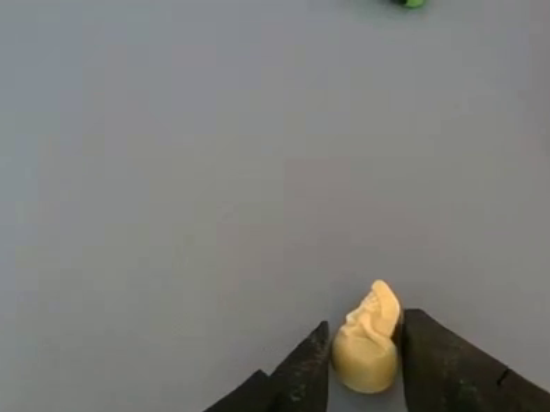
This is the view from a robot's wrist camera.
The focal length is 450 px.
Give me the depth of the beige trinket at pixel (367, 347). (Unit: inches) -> That's 3.8 in.
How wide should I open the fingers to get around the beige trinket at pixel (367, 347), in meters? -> 0.013 m wide.
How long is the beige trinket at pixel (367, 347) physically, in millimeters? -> Around 23 mm long.
